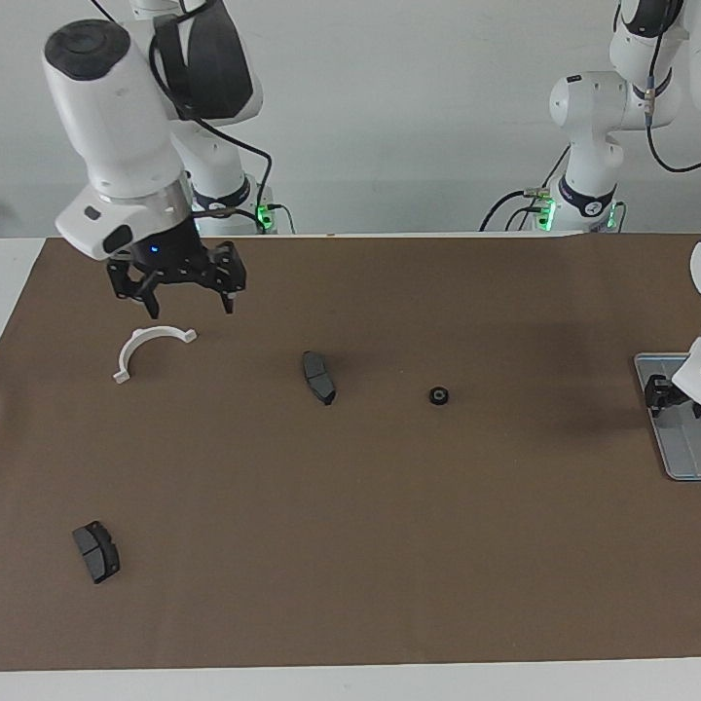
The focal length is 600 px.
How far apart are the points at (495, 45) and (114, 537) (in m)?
1.44
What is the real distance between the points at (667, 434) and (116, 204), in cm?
85.7
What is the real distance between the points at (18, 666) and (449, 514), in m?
0.60
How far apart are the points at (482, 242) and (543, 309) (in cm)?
20.7
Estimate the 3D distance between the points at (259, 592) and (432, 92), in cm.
137.9
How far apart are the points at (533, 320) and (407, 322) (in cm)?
23.6
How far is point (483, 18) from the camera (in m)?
1.51
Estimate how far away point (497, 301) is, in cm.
114.8
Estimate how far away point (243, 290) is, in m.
1.15
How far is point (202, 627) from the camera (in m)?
0.80
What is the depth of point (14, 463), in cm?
92.9
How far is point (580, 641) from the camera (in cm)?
79.7
